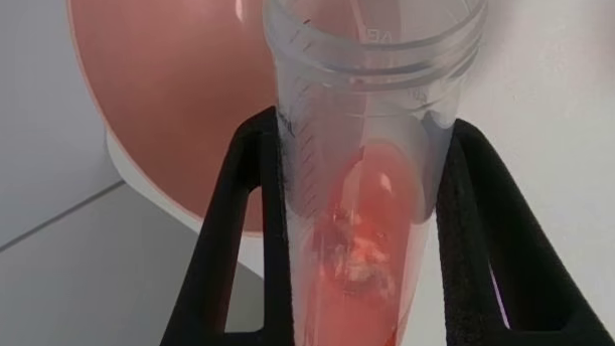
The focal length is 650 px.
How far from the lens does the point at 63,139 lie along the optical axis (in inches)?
15.63

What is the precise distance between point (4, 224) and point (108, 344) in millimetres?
204

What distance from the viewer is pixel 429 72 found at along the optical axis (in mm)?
97

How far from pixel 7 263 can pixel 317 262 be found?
1.105ft

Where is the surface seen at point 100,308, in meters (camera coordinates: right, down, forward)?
(-0.164, 0.107, 0.516)

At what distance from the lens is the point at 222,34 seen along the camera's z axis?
12.07 inches

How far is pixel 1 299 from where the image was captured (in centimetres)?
41.4

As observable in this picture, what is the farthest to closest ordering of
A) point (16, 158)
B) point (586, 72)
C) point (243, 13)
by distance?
1. point (16, 158)
2. point (243, 13)
3. point (586, 72)

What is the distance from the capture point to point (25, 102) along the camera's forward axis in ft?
1.174

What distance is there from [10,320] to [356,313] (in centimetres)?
36.7

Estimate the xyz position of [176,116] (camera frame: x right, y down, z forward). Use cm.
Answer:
(-6.1, -2.7, 30.4)

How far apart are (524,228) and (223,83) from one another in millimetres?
234

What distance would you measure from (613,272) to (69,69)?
30.2 centimetres

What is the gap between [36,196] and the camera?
15.68 inches

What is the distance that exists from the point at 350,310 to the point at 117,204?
0.370m

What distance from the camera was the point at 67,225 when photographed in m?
0.435

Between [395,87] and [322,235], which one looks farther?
[322,235]

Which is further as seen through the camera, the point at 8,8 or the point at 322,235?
the point at 8,8

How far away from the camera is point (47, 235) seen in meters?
0.424

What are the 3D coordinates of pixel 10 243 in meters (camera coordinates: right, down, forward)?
(-0.183, 0.044, 0.399)

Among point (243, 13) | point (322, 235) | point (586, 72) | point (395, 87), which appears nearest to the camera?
point (395, 87)

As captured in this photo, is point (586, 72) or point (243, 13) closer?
point (586, 72)

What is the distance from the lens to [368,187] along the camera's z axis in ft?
0.365
